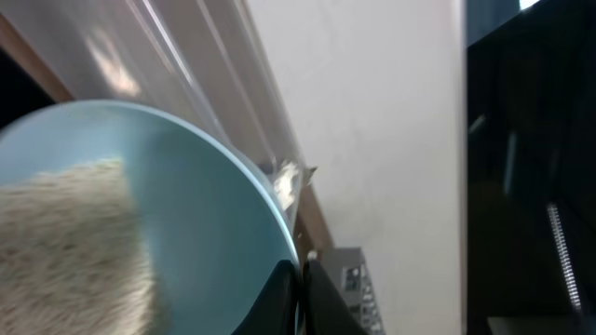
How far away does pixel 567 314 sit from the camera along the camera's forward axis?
105.7 centimetres

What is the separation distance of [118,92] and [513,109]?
0.869m

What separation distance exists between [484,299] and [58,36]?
1340 mm

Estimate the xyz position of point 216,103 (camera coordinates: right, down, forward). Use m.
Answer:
(-0.108, -0.083, 0.392)

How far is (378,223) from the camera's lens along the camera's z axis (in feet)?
2.754

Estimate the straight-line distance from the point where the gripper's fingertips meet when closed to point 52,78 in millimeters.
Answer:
217

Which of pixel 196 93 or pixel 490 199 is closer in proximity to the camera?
pixel 196 93

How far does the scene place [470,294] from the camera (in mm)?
1081

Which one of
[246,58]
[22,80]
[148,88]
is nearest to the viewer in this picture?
[22,80]

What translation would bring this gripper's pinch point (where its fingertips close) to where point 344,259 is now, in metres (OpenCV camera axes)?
(0.108, 0.189, 0.643)

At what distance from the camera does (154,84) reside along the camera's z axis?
291 millimetres

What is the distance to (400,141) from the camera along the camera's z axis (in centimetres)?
68.0

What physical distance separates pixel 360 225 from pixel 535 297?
0.757m

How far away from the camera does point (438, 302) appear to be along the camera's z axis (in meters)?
1.032

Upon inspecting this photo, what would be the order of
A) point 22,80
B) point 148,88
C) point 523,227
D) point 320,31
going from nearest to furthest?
point 22,80 → point 148,88 → point 320,31 → point 523,227

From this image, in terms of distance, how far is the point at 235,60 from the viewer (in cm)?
46.6

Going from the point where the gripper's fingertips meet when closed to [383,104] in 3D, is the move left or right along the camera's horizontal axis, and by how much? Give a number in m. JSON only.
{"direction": "right", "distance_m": 0.175}

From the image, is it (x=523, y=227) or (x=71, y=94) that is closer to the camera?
(x=71, y=94)

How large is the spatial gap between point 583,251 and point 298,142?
970mm

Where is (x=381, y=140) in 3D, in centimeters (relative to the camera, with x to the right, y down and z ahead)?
(18.3, -6.3, 68.4)

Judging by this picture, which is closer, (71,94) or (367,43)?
(71,94)

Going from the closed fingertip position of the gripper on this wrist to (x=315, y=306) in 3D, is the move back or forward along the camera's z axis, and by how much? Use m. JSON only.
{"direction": "back", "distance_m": 0.031}

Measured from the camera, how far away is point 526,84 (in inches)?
28.93

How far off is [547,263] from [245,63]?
1.126 m

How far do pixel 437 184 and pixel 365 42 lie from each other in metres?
0.388

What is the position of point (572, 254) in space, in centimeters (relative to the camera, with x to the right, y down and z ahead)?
(86.1, 27.5, 94.7)

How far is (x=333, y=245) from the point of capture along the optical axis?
0.916 meters
